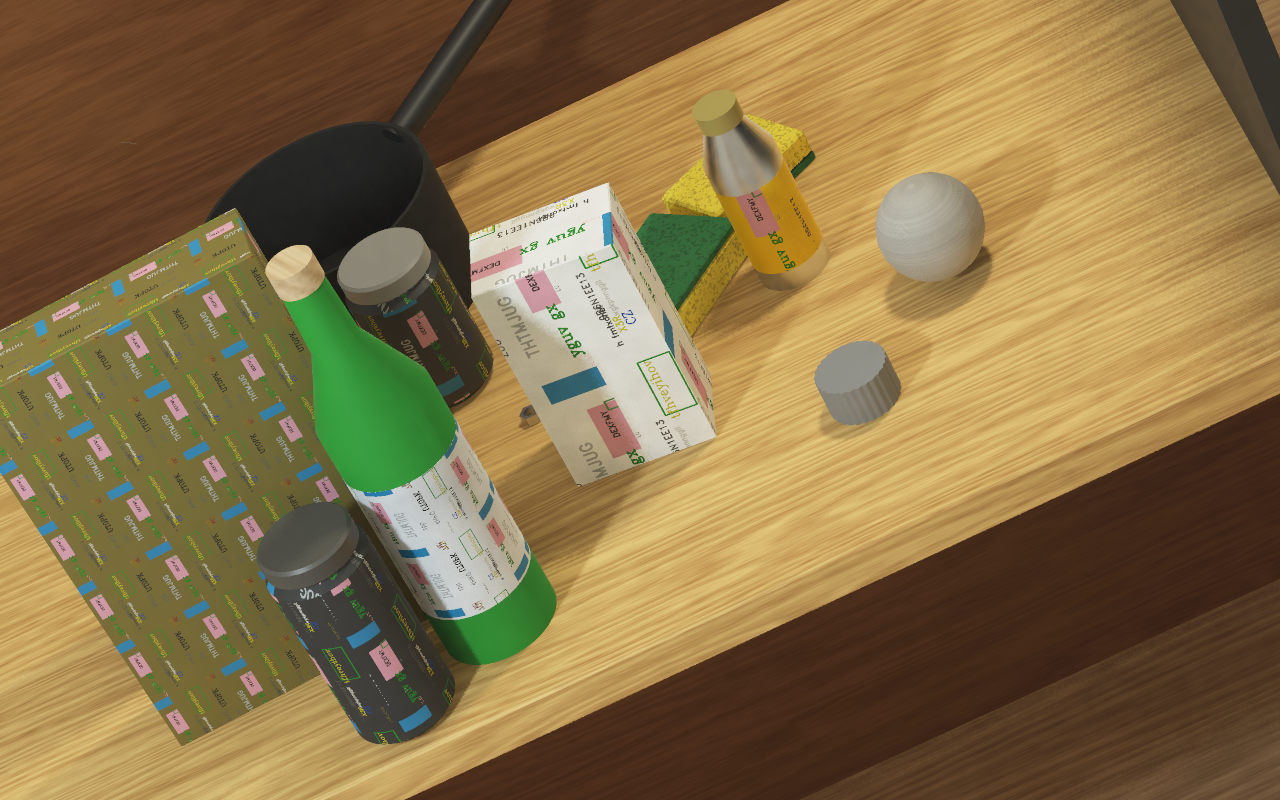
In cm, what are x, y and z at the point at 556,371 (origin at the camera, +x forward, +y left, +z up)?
(295.5, 5.2, 1.8)

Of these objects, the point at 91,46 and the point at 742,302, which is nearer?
the point at 742,302

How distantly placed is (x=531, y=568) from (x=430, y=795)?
924 millimetres

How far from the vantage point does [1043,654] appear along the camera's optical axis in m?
3.840

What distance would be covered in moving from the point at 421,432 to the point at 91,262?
0.711m

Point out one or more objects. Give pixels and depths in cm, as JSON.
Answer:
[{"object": "cap", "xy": [857, 382], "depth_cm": 293.2}, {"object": "box", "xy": [592, 335], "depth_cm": 293.9}]

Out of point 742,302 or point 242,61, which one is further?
point 242,61

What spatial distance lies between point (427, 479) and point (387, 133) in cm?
46.8

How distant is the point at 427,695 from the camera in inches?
113.32

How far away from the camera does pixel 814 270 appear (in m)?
3.073

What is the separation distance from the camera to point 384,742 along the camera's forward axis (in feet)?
9.484

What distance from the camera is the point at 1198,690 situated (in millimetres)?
3784

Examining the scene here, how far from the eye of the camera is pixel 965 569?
3776mm

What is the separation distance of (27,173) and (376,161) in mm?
295

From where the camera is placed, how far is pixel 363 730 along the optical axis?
2.892 metres

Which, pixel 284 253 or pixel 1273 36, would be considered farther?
pixel 1273 36

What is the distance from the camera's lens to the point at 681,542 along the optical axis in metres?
2.930

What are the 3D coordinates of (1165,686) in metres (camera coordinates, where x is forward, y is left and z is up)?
(3.803, -0.418, -0.228)
